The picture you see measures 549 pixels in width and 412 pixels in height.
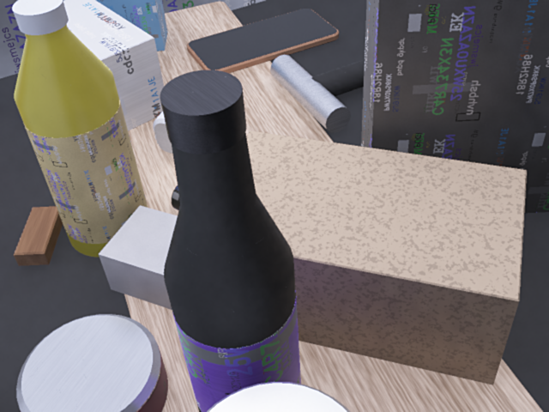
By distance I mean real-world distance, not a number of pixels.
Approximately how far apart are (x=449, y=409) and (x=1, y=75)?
77.1 cm

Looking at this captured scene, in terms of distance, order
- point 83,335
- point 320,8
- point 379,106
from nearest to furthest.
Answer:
point 83,335 < point 379,106 < point 320,8

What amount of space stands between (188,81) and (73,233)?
0.282 metres

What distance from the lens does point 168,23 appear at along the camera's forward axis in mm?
777

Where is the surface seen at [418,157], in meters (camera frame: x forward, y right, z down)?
(0.434, 0.096, -0.032)

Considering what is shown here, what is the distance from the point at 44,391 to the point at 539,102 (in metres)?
0.363

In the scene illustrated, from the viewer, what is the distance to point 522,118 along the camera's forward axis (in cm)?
44.4

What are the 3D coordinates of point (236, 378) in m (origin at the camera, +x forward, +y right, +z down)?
(0.307, -0.018, 0.082)

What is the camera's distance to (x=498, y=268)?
359mm

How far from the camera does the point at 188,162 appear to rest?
0.240m

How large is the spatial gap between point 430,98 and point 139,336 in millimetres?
243

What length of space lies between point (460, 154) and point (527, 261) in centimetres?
9.2

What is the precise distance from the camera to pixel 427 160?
1.412 feet

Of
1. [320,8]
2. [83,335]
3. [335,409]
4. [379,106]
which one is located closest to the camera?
[335,409]

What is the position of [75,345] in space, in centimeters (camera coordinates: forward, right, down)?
(39.5, -12.1, 8.5)

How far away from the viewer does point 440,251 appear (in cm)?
37.1

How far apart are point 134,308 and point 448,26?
0.925 ft

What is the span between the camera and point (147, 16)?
700 millimetres

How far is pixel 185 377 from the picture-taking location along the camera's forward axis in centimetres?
41.5

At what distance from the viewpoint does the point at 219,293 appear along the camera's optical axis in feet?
0.889

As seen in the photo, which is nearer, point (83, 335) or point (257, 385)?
point (257, 385)

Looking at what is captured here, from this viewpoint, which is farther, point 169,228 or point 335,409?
point 169,228
